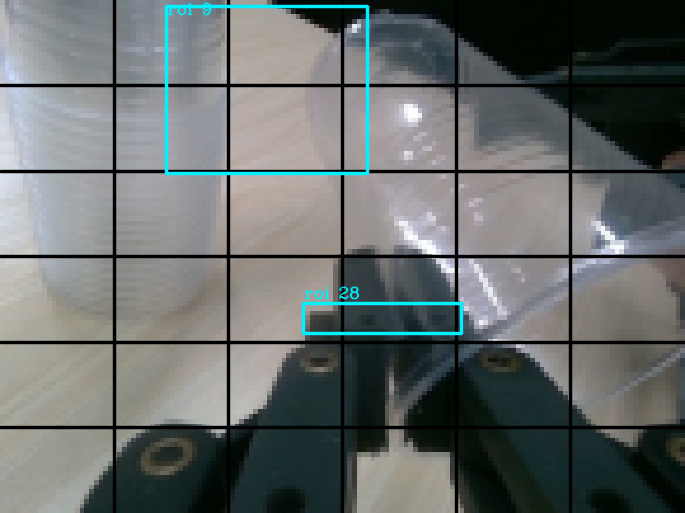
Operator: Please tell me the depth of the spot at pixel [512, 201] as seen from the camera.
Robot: Roughly 8.4 centimetres
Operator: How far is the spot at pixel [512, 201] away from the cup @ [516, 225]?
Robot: Roughly 0.5 centimetres
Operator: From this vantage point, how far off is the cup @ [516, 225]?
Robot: Roughly 8.1 centimetres
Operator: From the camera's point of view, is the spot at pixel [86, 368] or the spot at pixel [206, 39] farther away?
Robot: The spot at pixel [86, 368]
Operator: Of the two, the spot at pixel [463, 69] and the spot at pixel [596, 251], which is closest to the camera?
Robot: The spot at pixel [596, 251]
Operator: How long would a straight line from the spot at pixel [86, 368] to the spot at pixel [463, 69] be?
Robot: Roughly 16.5 centimetres
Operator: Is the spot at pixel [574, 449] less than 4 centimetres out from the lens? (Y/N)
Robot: N
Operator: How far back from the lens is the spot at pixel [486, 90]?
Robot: Roughly 10.8 centimetres
